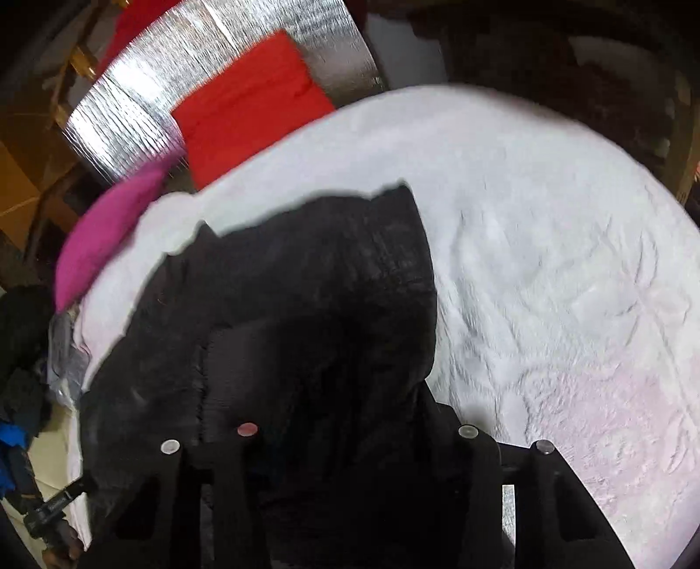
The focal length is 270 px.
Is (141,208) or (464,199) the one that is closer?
(464,199)

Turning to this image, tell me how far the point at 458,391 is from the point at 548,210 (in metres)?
0.128

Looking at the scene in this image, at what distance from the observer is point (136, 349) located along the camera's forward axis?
0.207 metres

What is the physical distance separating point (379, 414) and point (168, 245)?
44.8cm

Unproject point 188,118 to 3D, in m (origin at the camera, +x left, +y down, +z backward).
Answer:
(0.461, -0.530, -0.510)

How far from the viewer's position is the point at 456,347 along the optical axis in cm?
11.6

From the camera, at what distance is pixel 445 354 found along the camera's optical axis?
0.116m

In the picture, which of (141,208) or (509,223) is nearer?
(509,223)

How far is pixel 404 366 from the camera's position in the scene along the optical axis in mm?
120

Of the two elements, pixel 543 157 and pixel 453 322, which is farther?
pixel 543 157

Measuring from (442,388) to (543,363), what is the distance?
47 mm

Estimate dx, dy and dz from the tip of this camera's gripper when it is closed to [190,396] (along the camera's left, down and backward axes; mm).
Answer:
(109, 22, -19)

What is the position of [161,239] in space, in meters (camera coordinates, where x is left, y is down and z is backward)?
(0.375, -0.133, -0.418)

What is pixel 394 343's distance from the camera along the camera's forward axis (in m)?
0.127

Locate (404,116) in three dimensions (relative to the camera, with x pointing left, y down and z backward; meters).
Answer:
(-0.066, -0.245, -0.279)

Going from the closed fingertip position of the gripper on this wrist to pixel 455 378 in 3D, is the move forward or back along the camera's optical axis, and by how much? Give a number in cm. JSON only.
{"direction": "back", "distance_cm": 2.1}

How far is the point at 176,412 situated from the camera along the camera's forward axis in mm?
146

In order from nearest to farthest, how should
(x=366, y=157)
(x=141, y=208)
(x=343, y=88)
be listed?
(x=366, y=157) → (x=141, y=208) → (x=343, y=88)

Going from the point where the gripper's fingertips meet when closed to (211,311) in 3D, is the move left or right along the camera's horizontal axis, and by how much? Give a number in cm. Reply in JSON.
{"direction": "left", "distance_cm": 10.8}

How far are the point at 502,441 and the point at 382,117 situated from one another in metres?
0.380

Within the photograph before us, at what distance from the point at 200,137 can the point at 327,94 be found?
0.383m

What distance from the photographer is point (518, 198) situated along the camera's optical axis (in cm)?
14.3

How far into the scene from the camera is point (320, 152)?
299mm

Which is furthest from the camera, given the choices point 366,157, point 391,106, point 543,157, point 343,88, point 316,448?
point 343,88

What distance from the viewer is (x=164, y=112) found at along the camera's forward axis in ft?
1.695

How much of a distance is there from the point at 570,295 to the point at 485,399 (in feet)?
0.226

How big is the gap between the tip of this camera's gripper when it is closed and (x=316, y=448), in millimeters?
39
